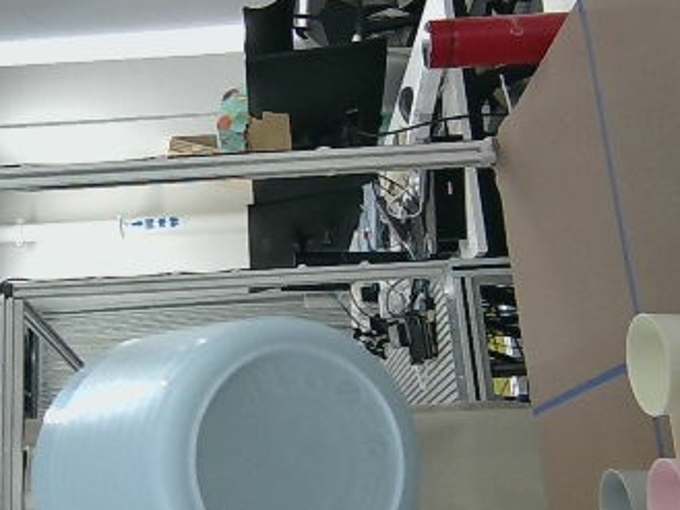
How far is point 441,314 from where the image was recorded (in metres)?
2.083

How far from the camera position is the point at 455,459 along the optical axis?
186.0 centimetres

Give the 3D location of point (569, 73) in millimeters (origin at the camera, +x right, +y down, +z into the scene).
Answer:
(258, -206, 1128)

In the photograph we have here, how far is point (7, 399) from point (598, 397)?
1.209m

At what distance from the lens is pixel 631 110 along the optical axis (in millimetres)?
965

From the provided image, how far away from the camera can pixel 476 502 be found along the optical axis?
184.9cm

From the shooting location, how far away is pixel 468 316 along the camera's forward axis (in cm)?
198.4

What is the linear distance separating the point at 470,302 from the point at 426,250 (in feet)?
0.870

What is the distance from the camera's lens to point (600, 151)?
1049mm

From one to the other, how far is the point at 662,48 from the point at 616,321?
0.290 meters

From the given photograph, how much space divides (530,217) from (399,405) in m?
0.976

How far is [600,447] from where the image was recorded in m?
1.098

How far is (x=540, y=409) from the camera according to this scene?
1.307m

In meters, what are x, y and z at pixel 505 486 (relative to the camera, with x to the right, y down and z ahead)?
(0.312, 0.441, 1.860)

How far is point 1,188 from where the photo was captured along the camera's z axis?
1365 millimetres

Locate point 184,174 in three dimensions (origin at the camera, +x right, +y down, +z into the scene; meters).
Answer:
(-0.225, -0.118, 1.378)
